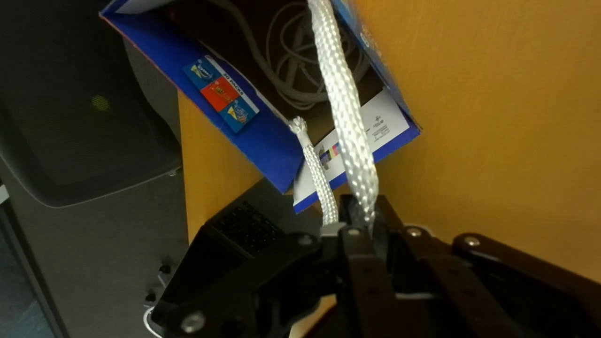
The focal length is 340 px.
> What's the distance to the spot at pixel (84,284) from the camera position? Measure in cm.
262.6 cm
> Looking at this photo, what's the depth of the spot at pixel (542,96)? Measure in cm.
52.4 cm
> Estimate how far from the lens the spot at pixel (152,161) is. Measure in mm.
617 mm
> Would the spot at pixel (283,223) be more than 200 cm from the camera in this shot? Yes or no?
no
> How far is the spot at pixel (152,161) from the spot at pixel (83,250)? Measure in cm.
225.3 cm
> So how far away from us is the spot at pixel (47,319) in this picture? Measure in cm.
287.2 cm
